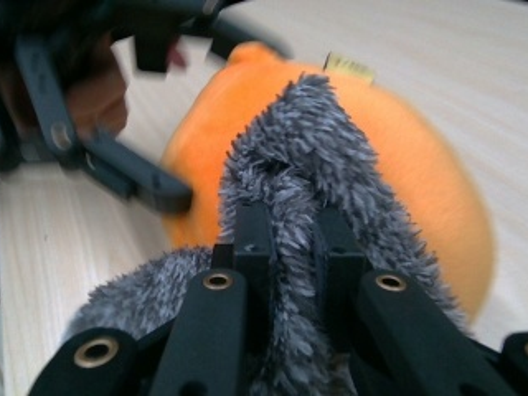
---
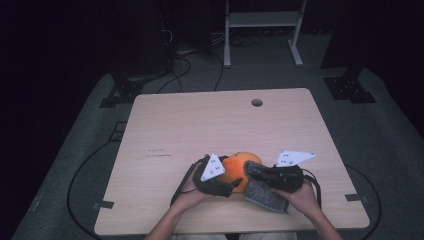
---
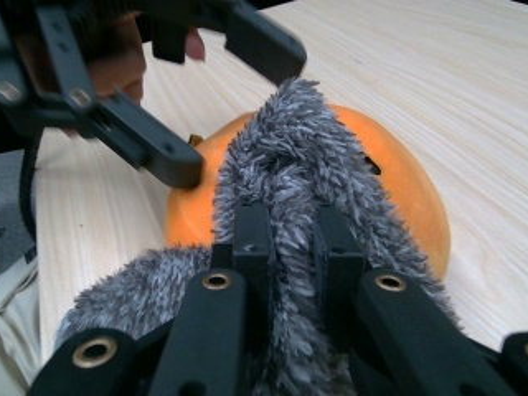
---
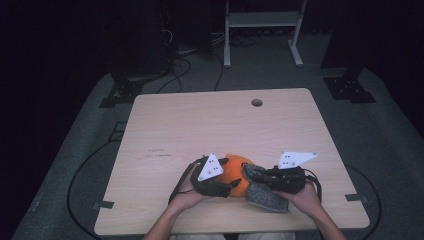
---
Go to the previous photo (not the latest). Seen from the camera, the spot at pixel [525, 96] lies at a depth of 323 millimeters.
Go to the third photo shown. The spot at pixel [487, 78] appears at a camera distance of 349 millimeters.
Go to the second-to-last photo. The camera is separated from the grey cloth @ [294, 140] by 113 millimeters.
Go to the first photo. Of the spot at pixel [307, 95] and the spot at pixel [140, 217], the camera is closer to the spot at pixel [307, 95].
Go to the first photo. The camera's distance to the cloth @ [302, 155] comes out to 94 millimeters.
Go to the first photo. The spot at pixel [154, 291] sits 90 millimeters from the camera.
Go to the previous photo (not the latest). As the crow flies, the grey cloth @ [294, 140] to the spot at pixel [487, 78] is 325 millimeters.
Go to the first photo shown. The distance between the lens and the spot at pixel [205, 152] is 138 millimeters.
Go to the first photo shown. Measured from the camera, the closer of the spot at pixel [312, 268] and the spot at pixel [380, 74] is the spot at pixel [312, 268].
